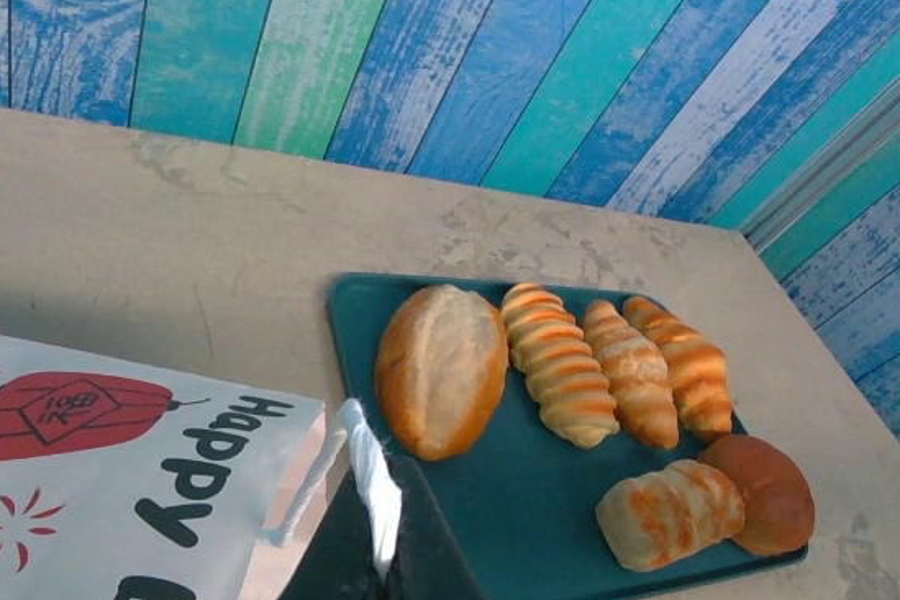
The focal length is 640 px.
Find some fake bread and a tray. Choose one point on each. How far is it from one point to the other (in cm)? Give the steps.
Fake bread: pixel (440, 369), depth: about 43.2 cm
Tray: pixel (509, 541), depth: about 42.3 cm
Difference in the image plane: about 12.2 cm
Depth difference = 43.2 - 42.3 = 0.9 cm
Straight-line distance = sqrt(difference in the image plane^2 + depth difference^2) = sqrt(12.2^2 + 0.9^2) = 12.2 cm
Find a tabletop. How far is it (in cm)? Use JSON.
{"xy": [97, 207], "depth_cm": 48.6}
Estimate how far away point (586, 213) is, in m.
0.756
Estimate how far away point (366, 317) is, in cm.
50.8
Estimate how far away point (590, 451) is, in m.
0.502
